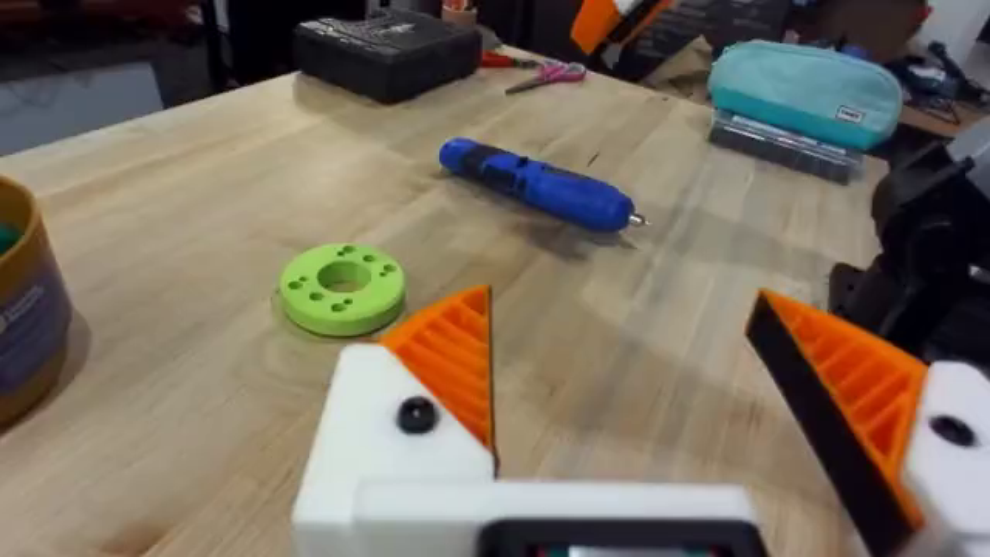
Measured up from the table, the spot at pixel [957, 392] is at 201 millimetres.
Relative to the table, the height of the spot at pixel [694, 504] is 208 millimetres.
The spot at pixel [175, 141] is 0 millimetres above the table.
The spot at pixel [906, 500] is 192 millimetres above the table.
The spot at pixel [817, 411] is 184 millimetres above the table.
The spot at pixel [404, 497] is 202 millimetres above the table.
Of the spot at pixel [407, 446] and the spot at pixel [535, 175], the spot at pixel [535, 175] is lower.
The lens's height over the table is 278 millimetres.
